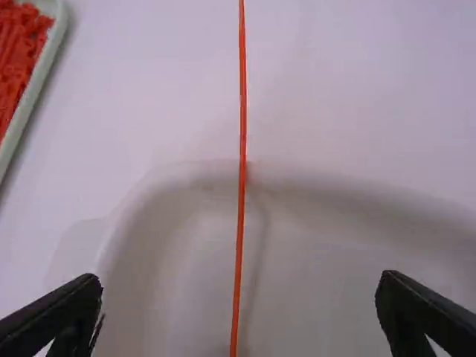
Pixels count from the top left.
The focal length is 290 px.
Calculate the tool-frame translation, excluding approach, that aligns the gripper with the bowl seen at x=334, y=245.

right by 4.9 cm / down by 2.5 cm

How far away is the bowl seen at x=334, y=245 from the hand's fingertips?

7.7 cm

